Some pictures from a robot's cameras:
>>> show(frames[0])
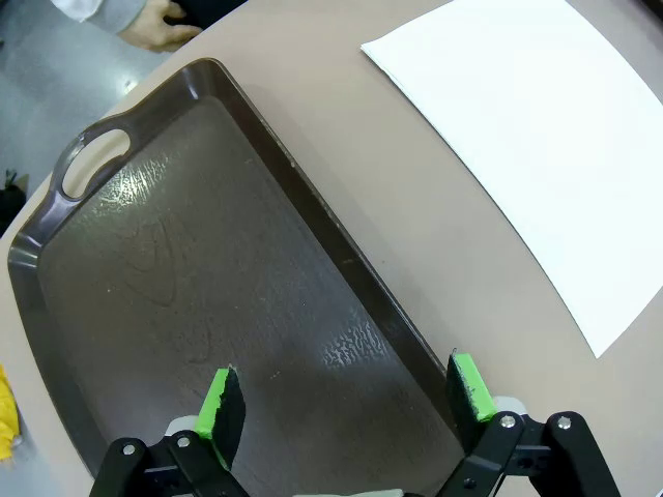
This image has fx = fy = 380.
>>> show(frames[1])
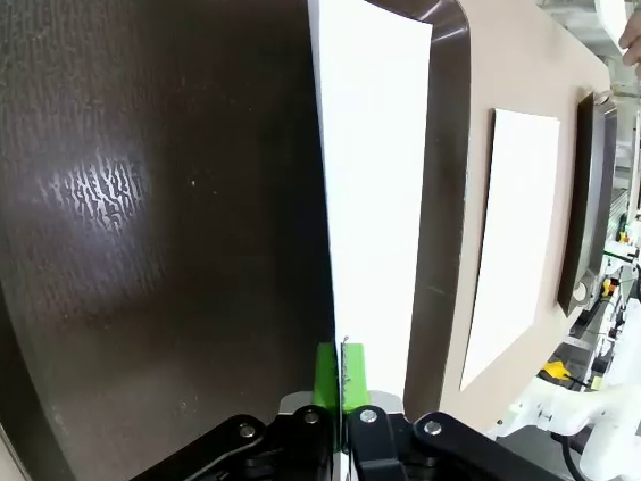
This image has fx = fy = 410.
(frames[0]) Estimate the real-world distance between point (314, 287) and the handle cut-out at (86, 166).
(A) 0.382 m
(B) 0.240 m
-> B
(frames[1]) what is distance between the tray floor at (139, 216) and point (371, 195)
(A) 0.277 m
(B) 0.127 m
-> B
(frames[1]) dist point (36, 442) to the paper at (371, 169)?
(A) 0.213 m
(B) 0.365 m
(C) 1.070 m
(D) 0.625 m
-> A
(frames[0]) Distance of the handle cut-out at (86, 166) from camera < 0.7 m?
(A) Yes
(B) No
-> A
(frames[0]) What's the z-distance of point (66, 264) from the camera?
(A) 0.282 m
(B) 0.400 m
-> A
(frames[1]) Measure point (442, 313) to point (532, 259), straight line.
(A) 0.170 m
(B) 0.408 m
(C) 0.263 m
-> C
